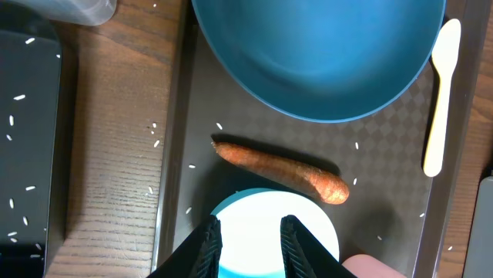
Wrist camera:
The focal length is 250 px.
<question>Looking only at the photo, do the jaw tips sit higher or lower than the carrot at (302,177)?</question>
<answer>Lower</answer>
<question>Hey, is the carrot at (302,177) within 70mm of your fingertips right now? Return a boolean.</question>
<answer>False</answer>
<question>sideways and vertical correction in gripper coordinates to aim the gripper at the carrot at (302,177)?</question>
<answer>Right by 0.048m and down by 0.053m</answer>
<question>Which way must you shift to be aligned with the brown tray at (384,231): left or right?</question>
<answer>Right</answer>
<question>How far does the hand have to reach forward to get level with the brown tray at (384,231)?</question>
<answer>0.126m</answer>
